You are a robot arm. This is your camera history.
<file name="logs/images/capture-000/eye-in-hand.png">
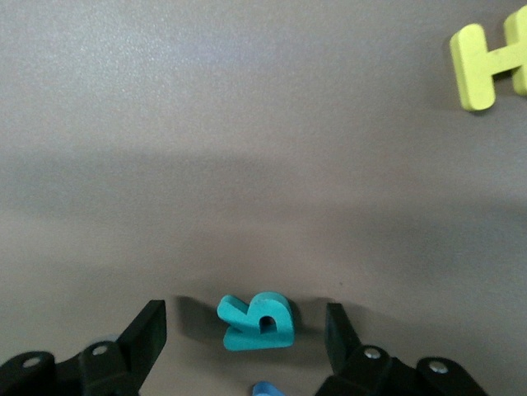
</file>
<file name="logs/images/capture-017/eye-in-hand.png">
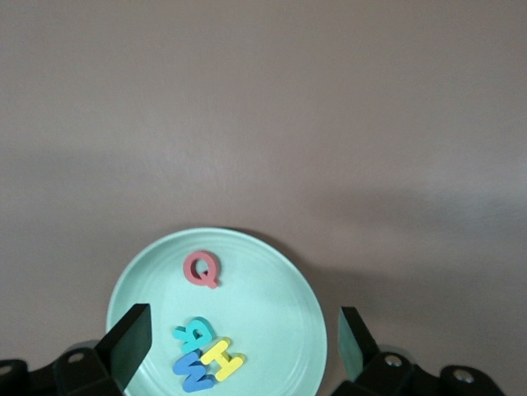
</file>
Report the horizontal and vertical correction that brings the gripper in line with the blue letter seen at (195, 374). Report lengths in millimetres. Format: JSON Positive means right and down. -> {"right_mm": -57, "down_mm": 113}
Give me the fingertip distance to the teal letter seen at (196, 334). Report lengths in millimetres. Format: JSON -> {"value_mm": 160}
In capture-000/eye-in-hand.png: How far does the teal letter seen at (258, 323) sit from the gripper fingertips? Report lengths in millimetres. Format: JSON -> {"value_mm": 20}
